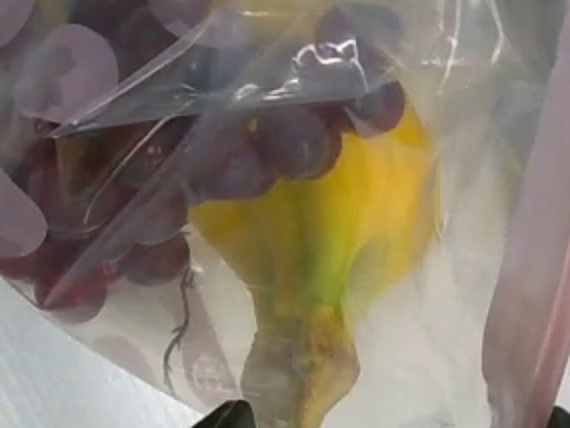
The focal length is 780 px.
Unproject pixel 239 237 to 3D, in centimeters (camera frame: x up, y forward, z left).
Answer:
(-0.7, 23.7, 1.3)

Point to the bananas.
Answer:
(347,215)

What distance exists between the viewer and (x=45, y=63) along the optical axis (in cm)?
22.9

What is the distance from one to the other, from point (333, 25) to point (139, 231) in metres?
0.079

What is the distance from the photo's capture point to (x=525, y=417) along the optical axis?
0.141 metres

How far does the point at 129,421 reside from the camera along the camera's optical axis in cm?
34.6

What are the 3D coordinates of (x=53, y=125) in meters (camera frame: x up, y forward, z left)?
(0.023, 0.227, 0.061)

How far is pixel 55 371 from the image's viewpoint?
0.331m

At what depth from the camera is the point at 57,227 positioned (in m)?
0.229

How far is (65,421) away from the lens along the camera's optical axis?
13.19 inches

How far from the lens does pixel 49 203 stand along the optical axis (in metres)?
0.229

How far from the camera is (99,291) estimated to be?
0.236 m

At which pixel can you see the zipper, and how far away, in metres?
[555,275], 0.146 metres

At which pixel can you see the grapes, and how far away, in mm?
(107,155), 227 mm

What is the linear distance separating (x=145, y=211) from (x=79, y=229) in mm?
19
